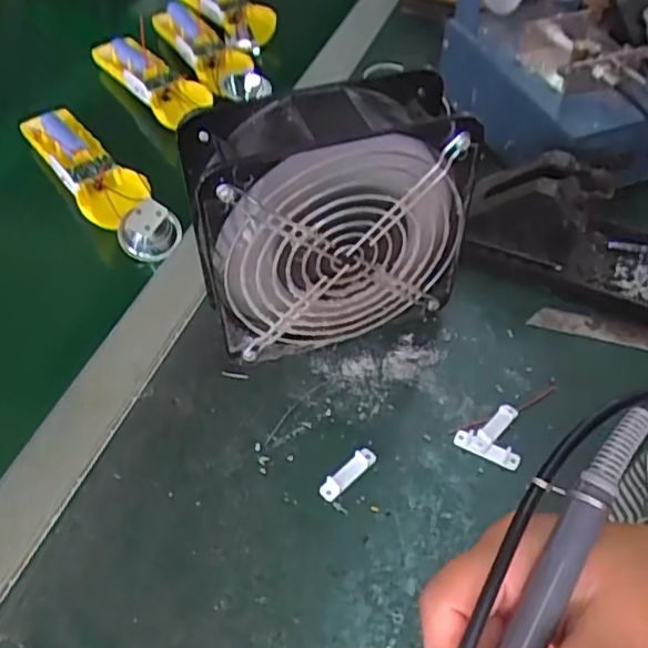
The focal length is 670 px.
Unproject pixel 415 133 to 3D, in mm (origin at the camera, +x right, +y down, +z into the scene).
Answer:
(45, -94, 329)

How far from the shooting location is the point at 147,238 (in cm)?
47.1

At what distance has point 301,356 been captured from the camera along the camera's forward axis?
1.380 ft

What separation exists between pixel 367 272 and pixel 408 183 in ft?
0.20

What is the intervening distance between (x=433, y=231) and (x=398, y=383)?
0.10m

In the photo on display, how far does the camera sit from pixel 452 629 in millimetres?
220

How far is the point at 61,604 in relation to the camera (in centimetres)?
32.2

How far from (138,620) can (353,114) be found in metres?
0.27

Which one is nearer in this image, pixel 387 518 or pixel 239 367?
pixel 387 518

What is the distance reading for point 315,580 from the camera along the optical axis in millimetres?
330

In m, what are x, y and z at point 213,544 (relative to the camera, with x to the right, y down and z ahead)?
(-0.056, 0.113, 0.341)

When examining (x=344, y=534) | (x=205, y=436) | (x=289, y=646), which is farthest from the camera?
(x=205, y=436)

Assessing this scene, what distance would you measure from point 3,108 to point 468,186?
0.81m

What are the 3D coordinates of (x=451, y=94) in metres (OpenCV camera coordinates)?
(0.112, -0.202, 0.588)

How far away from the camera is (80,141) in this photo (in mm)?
535

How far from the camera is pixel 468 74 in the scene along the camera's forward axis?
54.1 cm

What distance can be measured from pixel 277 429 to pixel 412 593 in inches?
4.55

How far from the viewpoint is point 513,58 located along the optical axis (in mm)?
543

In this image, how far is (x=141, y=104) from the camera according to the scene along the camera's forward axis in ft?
2.04

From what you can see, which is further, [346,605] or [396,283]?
[396,283]

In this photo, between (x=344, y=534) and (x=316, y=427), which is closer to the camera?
(x=344, y=534)

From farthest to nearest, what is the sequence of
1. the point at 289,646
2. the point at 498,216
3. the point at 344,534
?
the point at 498,216, the point at 344,534, the point at 289,646

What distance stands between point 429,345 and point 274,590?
0.589 feet
